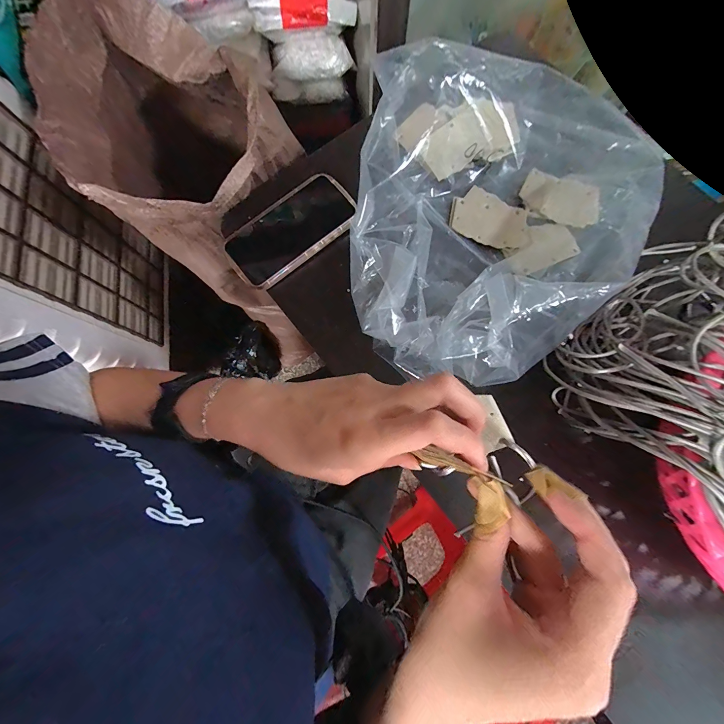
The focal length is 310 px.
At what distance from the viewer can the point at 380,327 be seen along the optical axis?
0.336 m

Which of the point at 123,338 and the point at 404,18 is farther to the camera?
the point at 123,338

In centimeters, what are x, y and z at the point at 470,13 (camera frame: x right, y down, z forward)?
(30.7, -98.9, 87.7)

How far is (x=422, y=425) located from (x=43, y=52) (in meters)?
0.705

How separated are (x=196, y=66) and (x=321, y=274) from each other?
0.391 metres

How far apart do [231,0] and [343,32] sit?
232mm

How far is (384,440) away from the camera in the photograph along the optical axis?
15.9cm

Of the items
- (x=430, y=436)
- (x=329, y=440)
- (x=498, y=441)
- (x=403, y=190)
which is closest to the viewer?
(x=430, y=436)

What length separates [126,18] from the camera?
0.448 m

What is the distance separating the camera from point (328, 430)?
0.175 m

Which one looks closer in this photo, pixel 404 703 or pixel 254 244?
pixel 404 703

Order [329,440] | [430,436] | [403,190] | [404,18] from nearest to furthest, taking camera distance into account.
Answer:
[430,436] → [329,440] → [403,190] → [404,18]

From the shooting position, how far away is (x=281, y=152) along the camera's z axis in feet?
1.408

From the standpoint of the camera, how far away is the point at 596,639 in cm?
12.0

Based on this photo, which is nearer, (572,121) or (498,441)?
(498,441)

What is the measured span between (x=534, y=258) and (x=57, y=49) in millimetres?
706

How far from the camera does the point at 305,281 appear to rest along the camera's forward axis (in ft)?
1.209

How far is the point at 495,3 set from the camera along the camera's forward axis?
86.5 centimetres

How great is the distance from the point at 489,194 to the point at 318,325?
26.9 cm

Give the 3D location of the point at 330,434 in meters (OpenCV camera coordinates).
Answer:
(-0.018, 0.041, 0.174)

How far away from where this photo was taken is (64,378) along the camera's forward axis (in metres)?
0.253

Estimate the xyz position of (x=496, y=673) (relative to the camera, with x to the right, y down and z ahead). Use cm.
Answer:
(5.7, 13.3, 13.2)

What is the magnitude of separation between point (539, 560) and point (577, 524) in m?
0.035
